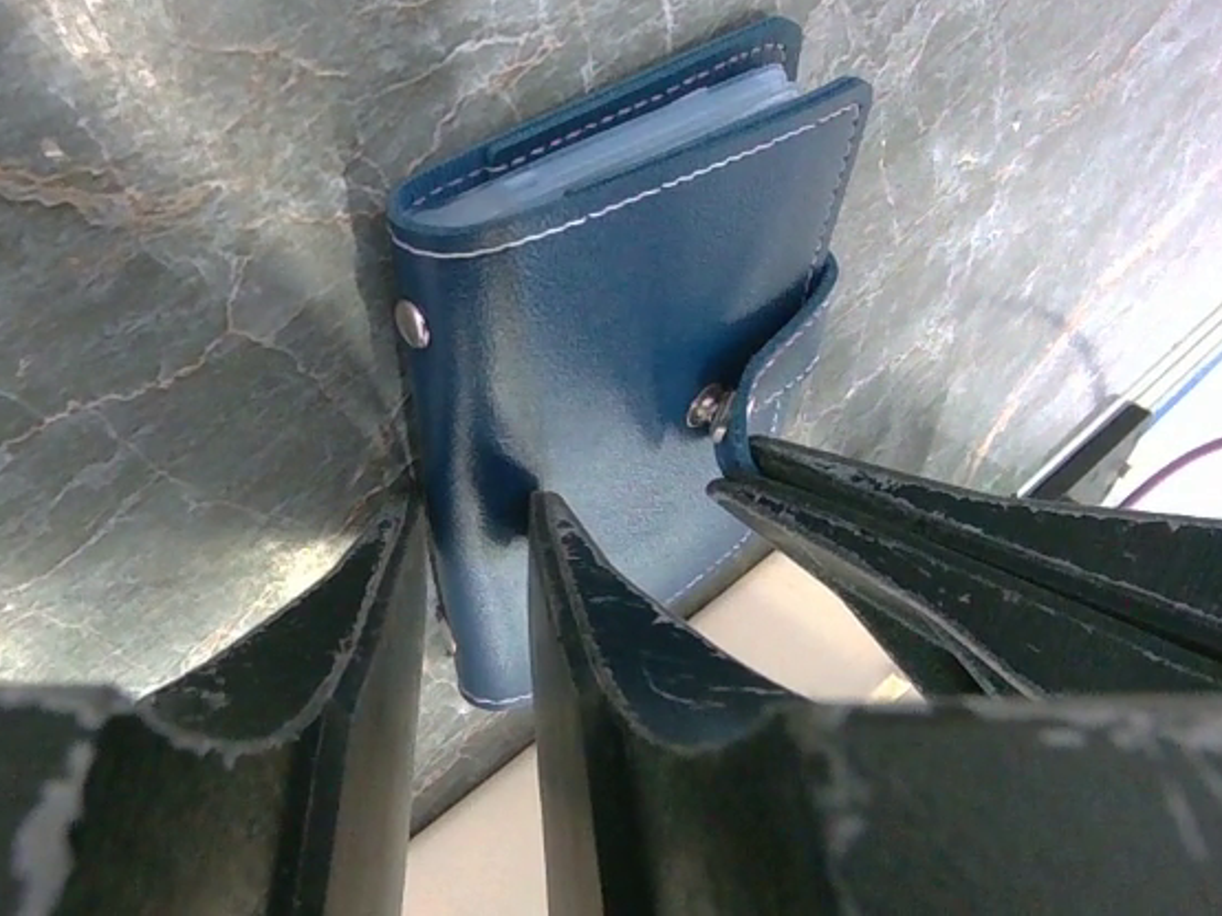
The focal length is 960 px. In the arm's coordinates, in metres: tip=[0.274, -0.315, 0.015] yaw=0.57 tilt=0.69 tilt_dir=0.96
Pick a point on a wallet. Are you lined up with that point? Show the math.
Wallet: at (615, 304)
Where the gripper would land, going straight down: (471, 509)
Offset right in the image ~ 0.019 m
Offset up in the image ~ 0.034 m
Image right, in the arm's axes = (cos(yaw), sin(yaw)) = (cos(0.57), sin(0.57)) = (0.842, 0.540)
Image up, in the arm's axes = (-sin(yaw), cos(yaw)) = (-0.540, 0.842)
Move = offset right * image right + offset up * image up = 0.019 * (0.842, 0.540) + 0.034 * (-0.540, 0.842) = (-0.002, 0.039) m
Goal = tip + move = (0.274, -0.315) + (-0.002, 0.039) = (0.272, -0.276) m
Length of the move = sqrt((-0.002)**2 + 0.039**2) = 0.039 m
Lined up (within 0.02 m)? 0.039 >= 0.02, so no
